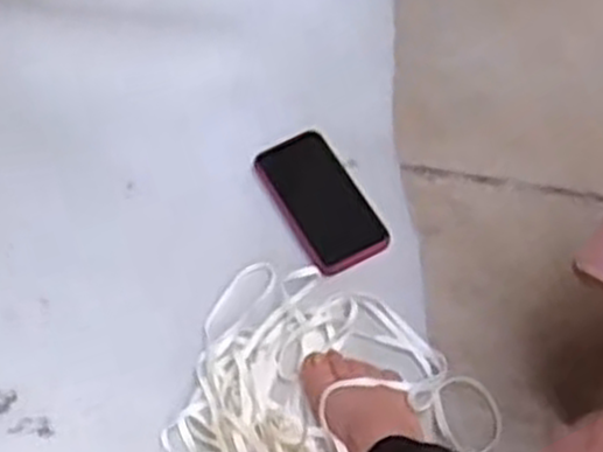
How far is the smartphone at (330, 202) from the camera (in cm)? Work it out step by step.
Edge pixels: (283, 141), (361, 262)
Real span parallel to the image plane ≈ 14.9 cm
Span in the image = sqrt((361 - 283)^2 + (262 - 141)^2) = 144 px
Focal length ≈ 930 px
Distance from the camera = focal length * real span / span in the image = 930 * 14.9 / 144 = 96.2 cm
